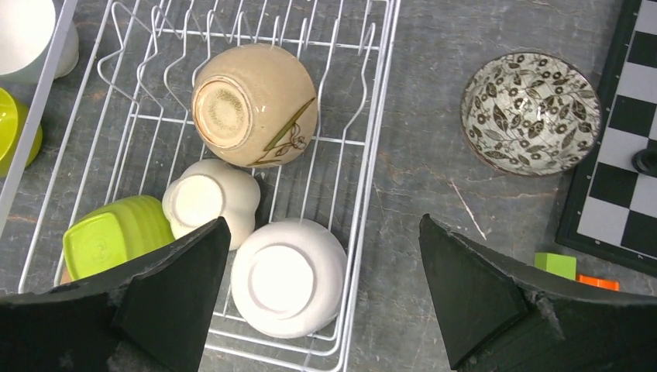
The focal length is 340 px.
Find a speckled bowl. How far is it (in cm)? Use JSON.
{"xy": [530, 102], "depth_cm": 33.4}
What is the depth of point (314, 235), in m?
0.291
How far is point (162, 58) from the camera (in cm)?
41.9
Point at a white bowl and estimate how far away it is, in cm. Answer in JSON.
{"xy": [288, 273], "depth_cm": 27.2}
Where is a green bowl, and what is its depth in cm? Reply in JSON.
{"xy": [122, 232], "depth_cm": 30.2}
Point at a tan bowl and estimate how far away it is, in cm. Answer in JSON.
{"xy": [254, 98], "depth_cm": 26.1}
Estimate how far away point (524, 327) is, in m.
0.071
